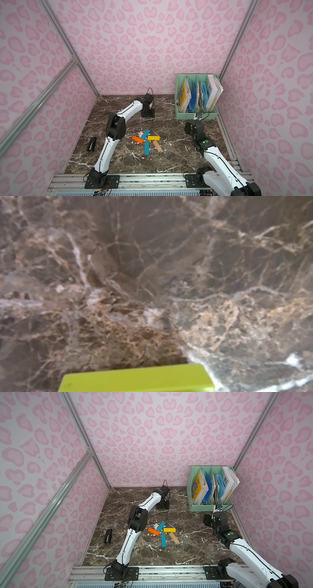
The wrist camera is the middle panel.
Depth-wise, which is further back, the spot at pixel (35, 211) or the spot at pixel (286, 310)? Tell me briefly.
Looks like the spot at pixel (286, 310).

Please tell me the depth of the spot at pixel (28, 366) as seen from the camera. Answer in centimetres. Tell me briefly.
Roughly 7.8cm from the viewpoint.

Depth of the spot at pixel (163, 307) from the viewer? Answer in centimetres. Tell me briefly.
8.9cm, roughly.

